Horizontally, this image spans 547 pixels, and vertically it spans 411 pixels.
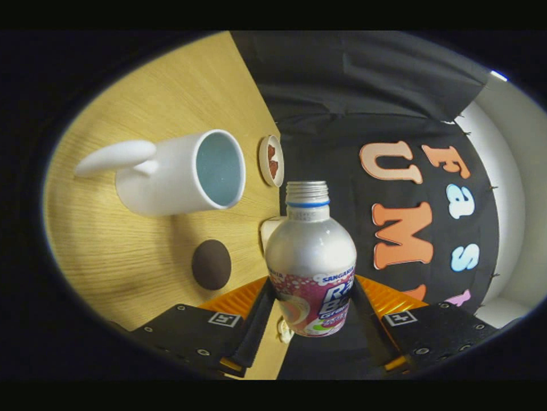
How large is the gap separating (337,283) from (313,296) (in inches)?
0.73

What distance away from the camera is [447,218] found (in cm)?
59.8

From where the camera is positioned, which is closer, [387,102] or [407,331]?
[407,331]

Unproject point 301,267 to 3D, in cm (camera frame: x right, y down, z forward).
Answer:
(1.5, 4.1, 10.1)

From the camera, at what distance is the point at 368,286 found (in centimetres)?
10.6

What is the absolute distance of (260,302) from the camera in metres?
0.103

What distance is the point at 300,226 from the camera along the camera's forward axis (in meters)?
0.112

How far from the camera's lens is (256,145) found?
514 millimetres

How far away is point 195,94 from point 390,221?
2.751ft

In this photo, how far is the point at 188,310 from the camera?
3.10 inches

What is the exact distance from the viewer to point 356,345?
0.616 m

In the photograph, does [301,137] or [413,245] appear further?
[301,137]

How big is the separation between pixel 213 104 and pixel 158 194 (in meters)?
0.238

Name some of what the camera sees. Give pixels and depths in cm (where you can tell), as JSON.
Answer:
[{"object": "wooden table", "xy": [131, 268]}, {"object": "white cup", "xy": [183, 170]}, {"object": "dark brown round disc", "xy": [211, 264], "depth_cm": 30.7}, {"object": "silver bottle", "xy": [311, 260], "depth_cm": 10.0}]

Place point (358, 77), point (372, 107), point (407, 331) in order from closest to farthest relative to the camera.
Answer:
1. point (407, 331)
2. point (358, 77)
3. point (372, 107)

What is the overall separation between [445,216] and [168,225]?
1017 millimetres

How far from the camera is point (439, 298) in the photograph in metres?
0.535

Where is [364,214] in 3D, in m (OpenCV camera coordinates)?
(0.388, 0.045, 0.734)
